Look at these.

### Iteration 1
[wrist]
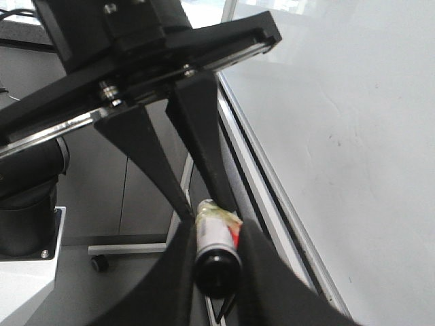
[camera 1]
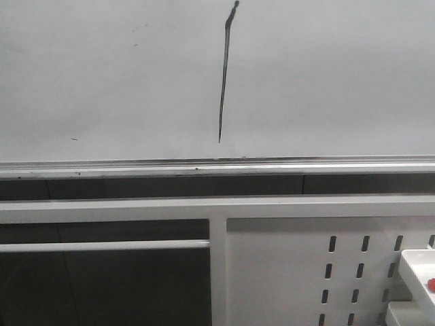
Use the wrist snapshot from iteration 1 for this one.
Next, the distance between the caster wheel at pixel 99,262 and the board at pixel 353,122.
Approx. 114.2 cm
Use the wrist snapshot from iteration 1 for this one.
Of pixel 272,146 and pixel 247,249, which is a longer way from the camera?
Pixel 272,146

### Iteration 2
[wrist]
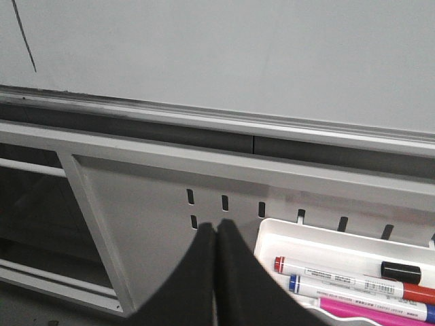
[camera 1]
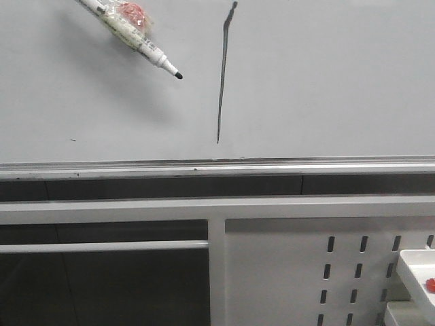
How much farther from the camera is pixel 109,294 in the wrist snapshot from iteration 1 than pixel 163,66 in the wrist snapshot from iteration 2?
90.3 cm
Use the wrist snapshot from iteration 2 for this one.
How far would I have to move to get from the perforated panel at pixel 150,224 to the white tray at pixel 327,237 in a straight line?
Approx. 21.2 cm
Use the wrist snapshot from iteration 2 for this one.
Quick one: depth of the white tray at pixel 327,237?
Approx. 33.6 cm
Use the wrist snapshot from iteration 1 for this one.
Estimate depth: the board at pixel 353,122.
Approx. 34.5 cm
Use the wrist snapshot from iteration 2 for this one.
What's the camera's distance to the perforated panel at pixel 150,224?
Approx. 41.9 cm
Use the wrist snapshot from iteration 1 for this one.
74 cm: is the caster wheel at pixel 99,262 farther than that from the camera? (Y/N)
Y
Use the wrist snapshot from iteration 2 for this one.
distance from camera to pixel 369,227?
Approx. 32.2 cm
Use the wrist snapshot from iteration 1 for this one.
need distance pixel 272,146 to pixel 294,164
Approx. 7.3 cm
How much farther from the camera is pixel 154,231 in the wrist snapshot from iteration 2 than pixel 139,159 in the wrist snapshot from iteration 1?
27.5 cm
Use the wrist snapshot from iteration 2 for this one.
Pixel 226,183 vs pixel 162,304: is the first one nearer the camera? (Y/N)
N
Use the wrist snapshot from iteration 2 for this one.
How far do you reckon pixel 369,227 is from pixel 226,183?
Approx. 14.4 cm
